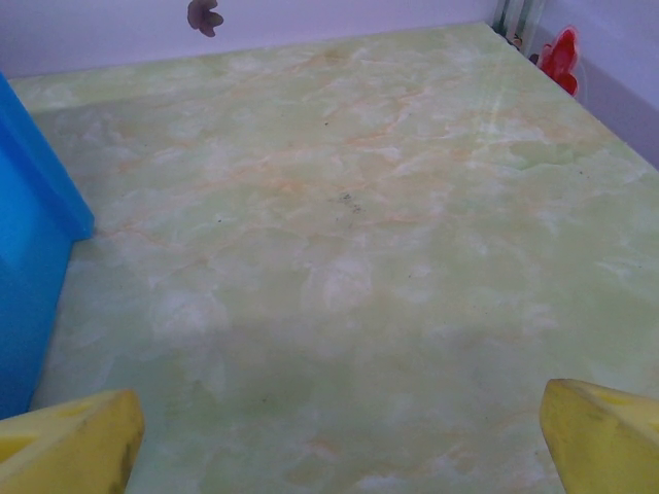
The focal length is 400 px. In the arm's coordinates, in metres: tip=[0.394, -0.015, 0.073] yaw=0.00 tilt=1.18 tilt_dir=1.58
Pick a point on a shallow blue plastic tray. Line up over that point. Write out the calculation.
Shallow blue plastic tray: at (44, 213)
Where the gripper would land: (345, 475)
Error right in the picture ≈ -0.141 m
Error up in the picture ≈ 0.107 m
Picture right, in the arm's axes = (cos(yaw), sin(yaw)) = (cos(0.00), sin(0.00)) = (1.000, 0.000)
Picture up, in the arm's axes = (-sin(yaw), cos(yaw)) = (0.000, 1.000)
Move = error right * picture right + error up * picture up = -0.141 * (1.000, 0.000) + 0.107 * (0.000, 1.000) = (-0.141, 0.107) m
Goal = tip + move = (0.394, -0.015) + (-0.141, 0.107) = (0.253, 0.092) m
Distance to move = sqrt((-0.141)^2 + 0.107^2) = 0.177 m
Lined up before the move (within 0.02 m)? 0.177 >= 0.02, so no
